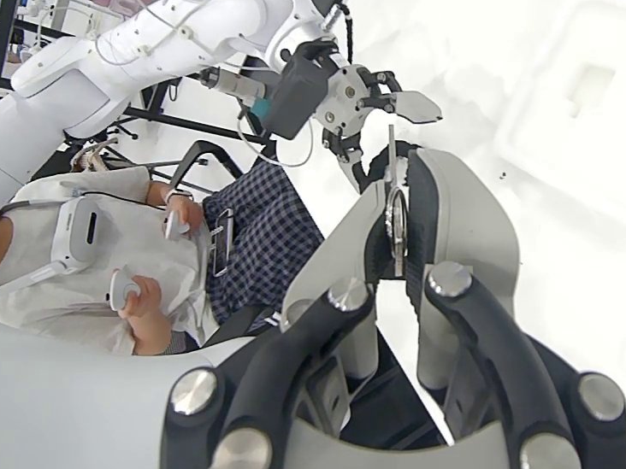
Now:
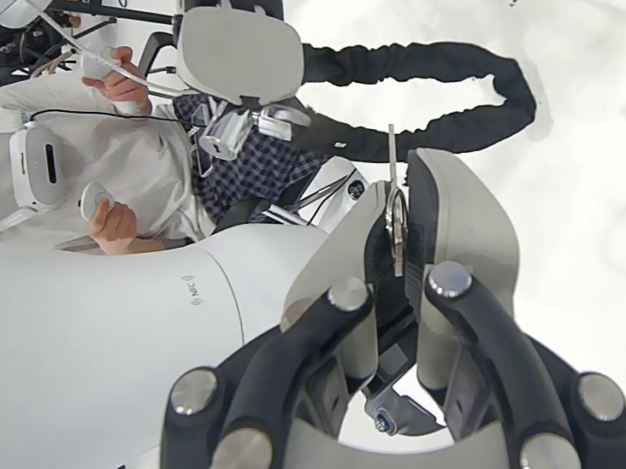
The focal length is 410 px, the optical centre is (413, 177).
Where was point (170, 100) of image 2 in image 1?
[201, 200]
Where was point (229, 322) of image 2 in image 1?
hidden
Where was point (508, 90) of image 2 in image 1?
hidden
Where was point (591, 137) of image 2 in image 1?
[560, 301]
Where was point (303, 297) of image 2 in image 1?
on the gripper
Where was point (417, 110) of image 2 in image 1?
hidden
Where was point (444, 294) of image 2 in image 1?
on the gripper
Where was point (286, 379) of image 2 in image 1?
on the gripper
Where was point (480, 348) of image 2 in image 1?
on the gripper
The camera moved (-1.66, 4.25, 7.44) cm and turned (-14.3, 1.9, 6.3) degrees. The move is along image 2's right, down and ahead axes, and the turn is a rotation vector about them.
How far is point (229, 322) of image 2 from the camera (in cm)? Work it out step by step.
In image 1: hidden, so can't triangulate
Depth ≈ 44.0 cm
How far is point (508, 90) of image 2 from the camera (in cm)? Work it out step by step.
In image 1: hidden, so can't triangulate
Depth ≈ 38.8 cm
